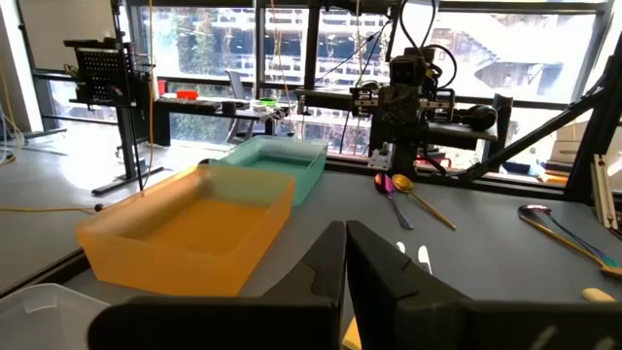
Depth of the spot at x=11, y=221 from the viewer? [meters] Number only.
2.09

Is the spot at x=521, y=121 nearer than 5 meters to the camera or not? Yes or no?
yes

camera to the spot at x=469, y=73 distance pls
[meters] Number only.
3.04

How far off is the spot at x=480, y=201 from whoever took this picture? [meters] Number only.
0.65

